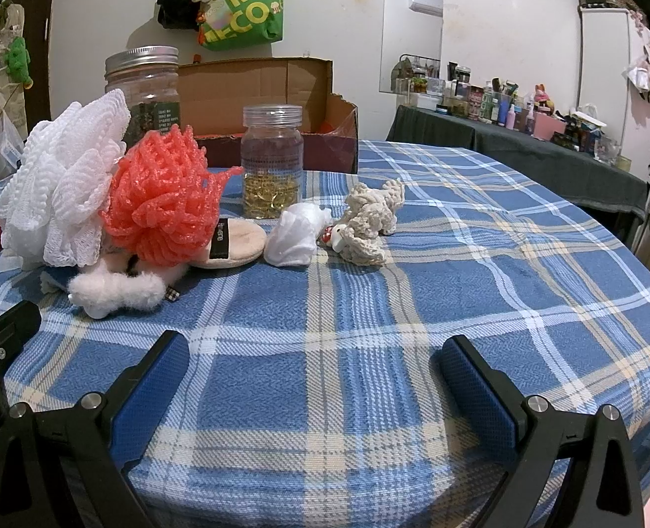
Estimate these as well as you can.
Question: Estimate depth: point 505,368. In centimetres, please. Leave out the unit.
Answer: 10.4

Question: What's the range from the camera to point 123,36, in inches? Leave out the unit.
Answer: 35.8

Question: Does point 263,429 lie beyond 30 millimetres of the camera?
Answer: yes

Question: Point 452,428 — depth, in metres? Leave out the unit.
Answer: 0.084

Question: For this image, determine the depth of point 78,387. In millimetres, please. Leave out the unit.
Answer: 81

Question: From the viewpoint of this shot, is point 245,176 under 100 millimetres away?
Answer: no

